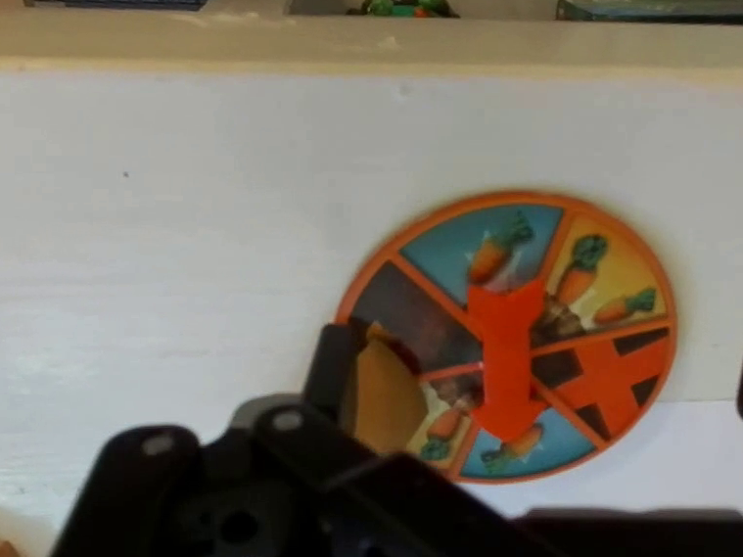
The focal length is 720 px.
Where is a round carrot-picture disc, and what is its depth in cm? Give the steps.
Pixel: (602, 372)
Edges: (422, 383), (655, 255)
Size in pixels = sqrt((655 - 422)^2 + (383 - 255)^2) = 266 px
Actual size: about 7.2 cm
Distance from the camera = focal length * actual size / size in pixels = 720 * 7.2 / 266 = 19.5 cm
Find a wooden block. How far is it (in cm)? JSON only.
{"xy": [387, 394], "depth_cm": 19.0}
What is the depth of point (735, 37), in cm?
18.8
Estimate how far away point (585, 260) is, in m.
0.190
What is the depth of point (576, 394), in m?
0.211
